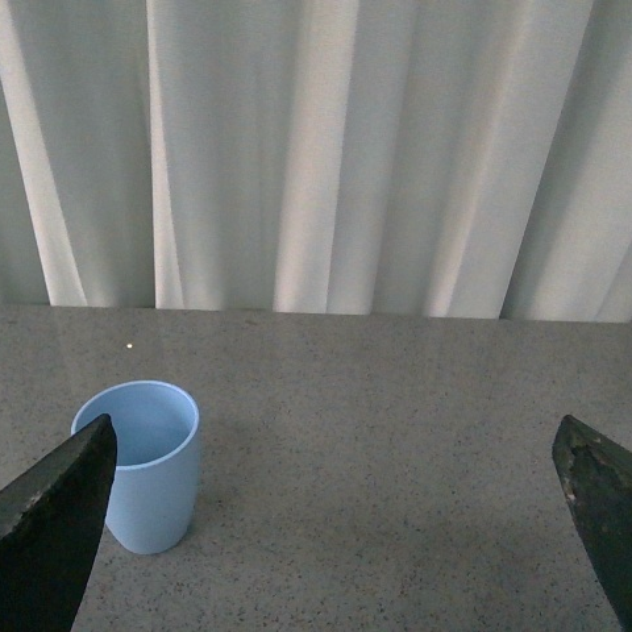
How far is the blue cup @ (154, 415) from the end of the gripper fingers? (in millimetres) Roughly is fine.
Answer:
291 millimeters
